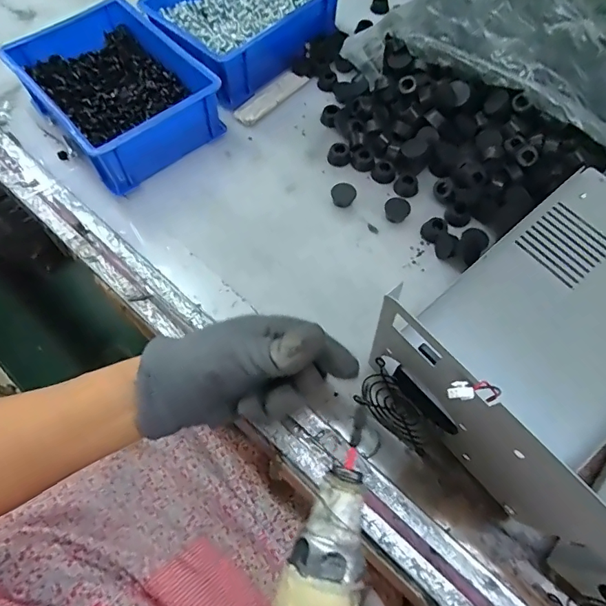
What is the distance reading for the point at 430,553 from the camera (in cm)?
31.4

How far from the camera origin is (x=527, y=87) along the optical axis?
0.421 metres

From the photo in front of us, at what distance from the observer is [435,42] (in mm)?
451

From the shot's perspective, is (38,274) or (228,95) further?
(38,274)

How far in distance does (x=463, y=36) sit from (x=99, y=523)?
580 mm

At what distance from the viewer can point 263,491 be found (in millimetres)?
435

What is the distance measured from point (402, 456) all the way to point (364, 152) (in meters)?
0.300

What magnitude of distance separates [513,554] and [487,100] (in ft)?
1.344

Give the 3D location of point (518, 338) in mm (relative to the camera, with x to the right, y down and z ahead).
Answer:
(172, 28, 358)

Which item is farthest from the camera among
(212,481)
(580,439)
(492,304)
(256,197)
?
(256,197)

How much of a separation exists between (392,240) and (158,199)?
241mm

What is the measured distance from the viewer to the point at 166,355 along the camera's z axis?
11.37 inches

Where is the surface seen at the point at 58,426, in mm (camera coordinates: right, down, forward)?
(-158, 80, 290)

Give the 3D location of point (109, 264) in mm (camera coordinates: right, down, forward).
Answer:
(-181, -36, 419)

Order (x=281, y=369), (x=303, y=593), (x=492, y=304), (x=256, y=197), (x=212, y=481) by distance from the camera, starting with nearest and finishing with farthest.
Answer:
(x=303, y=593) → (x=281, y=369) → (x=492, y=304) → (x=212, y=481) → (x=256, y=197)

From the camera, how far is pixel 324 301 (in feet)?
1.343

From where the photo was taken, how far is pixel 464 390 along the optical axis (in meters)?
0.197

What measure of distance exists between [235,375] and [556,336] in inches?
10.03

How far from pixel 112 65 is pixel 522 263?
0.480 meters

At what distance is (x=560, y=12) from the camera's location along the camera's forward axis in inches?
17.53

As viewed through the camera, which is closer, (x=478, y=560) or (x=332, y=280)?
(x=478, y=560)

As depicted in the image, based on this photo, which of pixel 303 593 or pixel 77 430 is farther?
pixel 77 430

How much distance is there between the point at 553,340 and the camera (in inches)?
14.01
